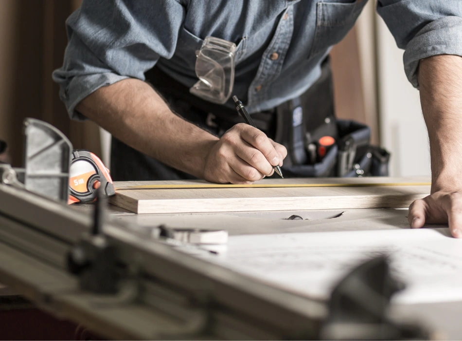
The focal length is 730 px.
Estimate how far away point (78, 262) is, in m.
0.63
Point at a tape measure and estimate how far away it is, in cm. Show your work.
Position in the image: (261, 184)
Endpoints: (115, 189), (429, 184)
Apparent span = sqrt((429 - 115)**2 + (189 - 184)**2) = 314 px
Actual span ~ 45.0 cm
Depth = focal length * actual span / apparent span = 730 * 45.0 / 314 = 104.6 cm
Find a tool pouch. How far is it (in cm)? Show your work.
Position in the image: (320, 124)
Endpoints: (285, 102), (387, 175)
Apparent span = sqrt((387 - 285)**2 + (175 - 102)**2) = 125 px
Actual span ~ 26.0 cm
Depth = focal length * actual span / apparent span = 730 * 26.0 / 125 = 151.8 cm
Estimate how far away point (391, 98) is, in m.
2.31
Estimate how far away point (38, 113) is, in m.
1.79
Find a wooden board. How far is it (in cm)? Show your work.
Position in the image: (268, 196)
Endpoints: (110, 201), (429, 191)
Apparent span = sqrt((429 - 110)**2 + (201 - 191)**2) = 319 px
Actual span ~ 43.4 cm
Depth = focal length * actual span / apparent span = 730 * 43.4 / 319 = 99.3 cm
